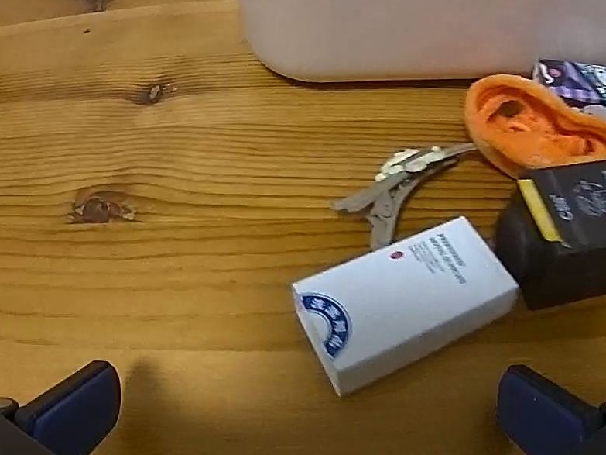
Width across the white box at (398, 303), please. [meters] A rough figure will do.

Approximately 0.03 m.

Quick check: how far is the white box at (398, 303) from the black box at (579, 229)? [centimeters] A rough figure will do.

Approximately 6 cm.

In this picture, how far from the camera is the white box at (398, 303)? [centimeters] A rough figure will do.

Approximately 16 cm.

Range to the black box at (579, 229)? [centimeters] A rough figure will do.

Approximately 15 cm.

